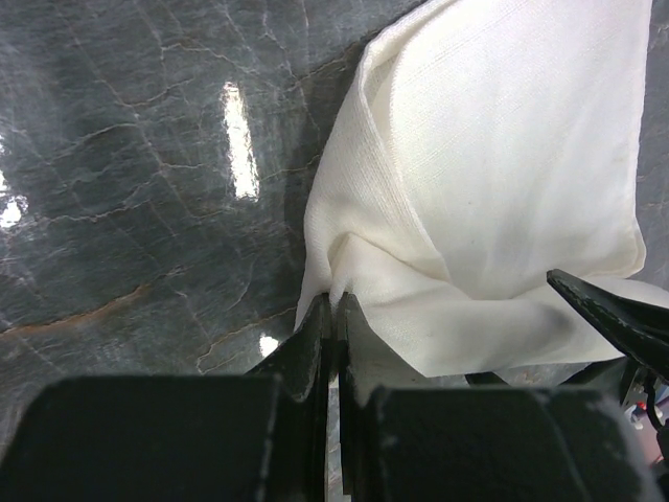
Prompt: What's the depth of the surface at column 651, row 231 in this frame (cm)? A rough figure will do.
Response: about 31 cm

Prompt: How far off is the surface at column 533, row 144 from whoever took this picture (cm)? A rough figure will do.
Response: about 19 cm

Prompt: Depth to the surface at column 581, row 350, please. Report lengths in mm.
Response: about 218 mm

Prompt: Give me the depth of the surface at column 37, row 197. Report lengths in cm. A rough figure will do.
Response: about 10 cm

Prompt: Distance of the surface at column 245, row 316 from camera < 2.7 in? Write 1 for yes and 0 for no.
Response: 0

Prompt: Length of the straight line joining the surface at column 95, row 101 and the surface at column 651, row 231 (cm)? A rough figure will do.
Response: about 36 cm

